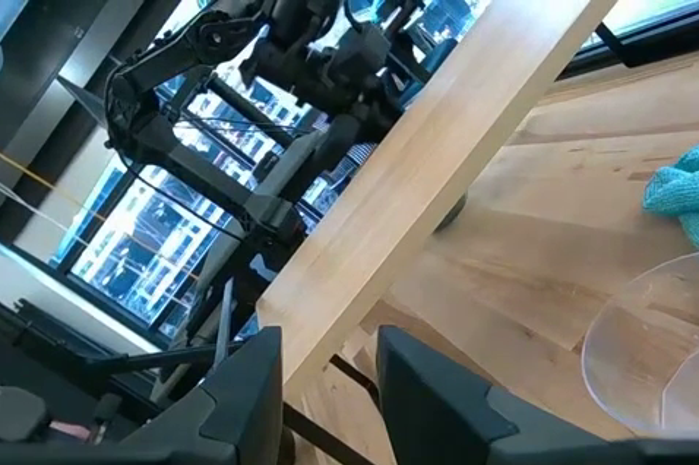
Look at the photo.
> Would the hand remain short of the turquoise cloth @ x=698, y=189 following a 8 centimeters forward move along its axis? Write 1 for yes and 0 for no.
1
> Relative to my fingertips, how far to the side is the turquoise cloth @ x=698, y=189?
Right 22.1 centimeters.
